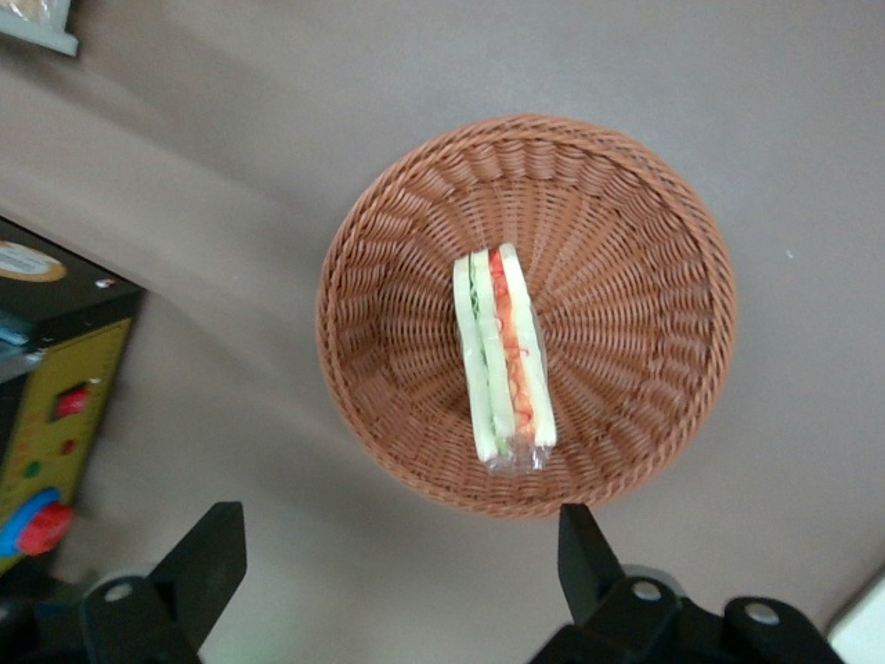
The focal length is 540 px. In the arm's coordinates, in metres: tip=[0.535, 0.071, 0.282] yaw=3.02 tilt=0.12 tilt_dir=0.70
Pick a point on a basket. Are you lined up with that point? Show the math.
Basket: at (618, 245)
Spot straight below the gripper: (455, 321)
Gap right in the picture ≈ 0.121 m
Gap up in the picture ≈ 0.058 m
Picture right, in the arm's axes = (cos(yaw), sin(yaw)) = (cos(3.02), sin(3.02)) = (-0.993, 0.121)
Picture up, in the arm's axes = (-sin(yaw), cos(yaw)) = (-0.121, -0.993)
Move = gap right × picture right + gap up × picture up = 0.121 × (-0.993, 0.121) + 0.058 × (-0.121, -0.993) = (-0.127, -0.043) m
Target = tip + move = (0.535, 0.071) + (-0.127, -0.043) = (0.408, 0.028) m
Distance to move = √((-0.127)² + (-0.043)²) = 0.134 m
Lined up (within 0.02 m)? 0.134 ≥ 0.02, so no
